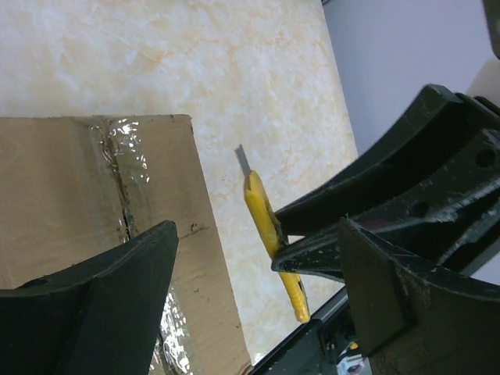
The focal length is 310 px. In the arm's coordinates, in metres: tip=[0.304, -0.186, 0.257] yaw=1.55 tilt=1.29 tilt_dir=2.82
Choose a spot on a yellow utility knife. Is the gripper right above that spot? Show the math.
Yellow utility knife: pixel (266, 222)
Going straight down, the gripper lands at: (255, 227)
Error right in the picture ≈ 0.006 m
Error up in the picture ≈ 0.003 m
Picture right, in the arm's axes = (cos(yaw), sin(yaw)) = (cos(1.55), sin(1.55)) = (0.021, 1.000)
Picture up, in the arm's axes = (-sin(yaw), cos(yaw)) = (-1.000, 0.021)
Move = error right · picture right + error up · picture up = 0.006 · (0.021, 1.000) + 0.003 · (-1.000, 0.021) = (-0.003, 0.006) m
New position = tip + move = (0.304, -0.186) + (-0.003, 0.006) = (0.301, -0.180) m
Distance to move = √((-0.003)² + 0.006²) = 0.007 m
Lined up (within 0.02 m)? 0.007 < 0.02, so yes
